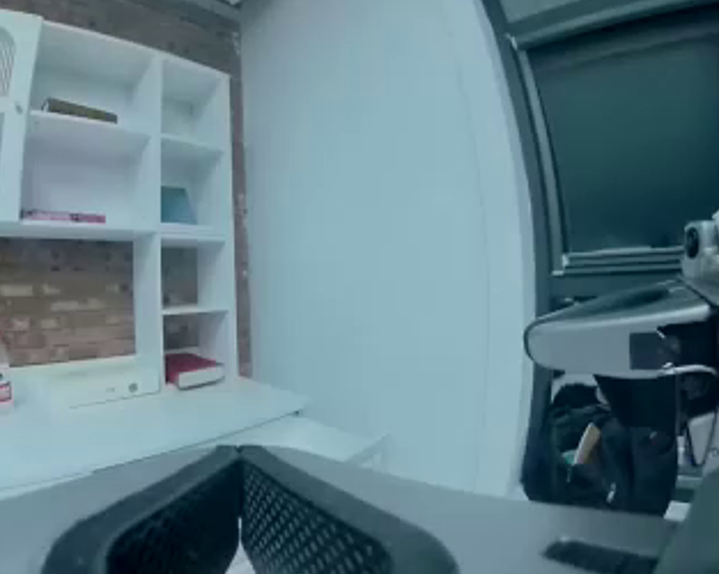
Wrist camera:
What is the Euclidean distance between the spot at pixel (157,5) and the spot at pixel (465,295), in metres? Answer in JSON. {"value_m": 1.834}
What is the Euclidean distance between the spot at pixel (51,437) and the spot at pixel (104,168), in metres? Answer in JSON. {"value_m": 0.935}
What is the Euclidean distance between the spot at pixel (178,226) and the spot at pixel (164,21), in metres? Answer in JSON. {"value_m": 1.159}
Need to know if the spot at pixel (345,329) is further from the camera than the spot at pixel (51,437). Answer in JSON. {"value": true}
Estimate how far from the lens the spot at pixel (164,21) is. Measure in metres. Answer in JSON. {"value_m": 1.220}
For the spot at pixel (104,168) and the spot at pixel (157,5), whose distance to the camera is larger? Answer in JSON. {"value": "spot at pixel (157,5)"}
